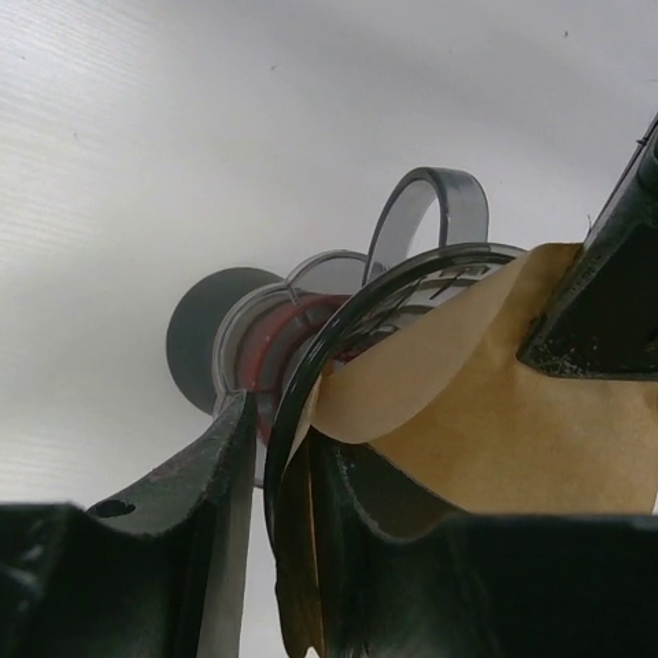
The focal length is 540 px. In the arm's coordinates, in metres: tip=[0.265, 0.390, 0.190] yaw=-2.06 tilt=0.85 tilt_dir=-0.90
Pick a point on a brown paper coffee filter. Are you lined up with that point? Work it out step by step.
Brown paper coffee filter: at (502, 437)
Where the gripper would land if lowered straight down: (159, 337)
Offset right in the image ≈ 0.056 m
Offset up in the image ≈ -0.009 m
Image right, in the arm's axes = (cos(yaw), sin(yaw)) = (cos(-2.06), sin(-2.06)) = (-0.470, -0.883)
Image up, in the arm's axes = (-sin(yaw), cos(yaw)) = (0.883, -0.470)
Move = offset right × image right + offset up × image up = 0.056 × (-0.470, -0.883) + (-0.009) × (0.883, -0.470) = (-0.034, -0.045) m
Goal = tip + move = (0.265, 0.390) + (-0.034, -0.045) = (0.231, 0.345) m
Length of the move = √((-0.034)² + (-0.045)²) = 0.056 m
Lined up (within 0.02 m)? 0.056 ≥ 0.02, so no
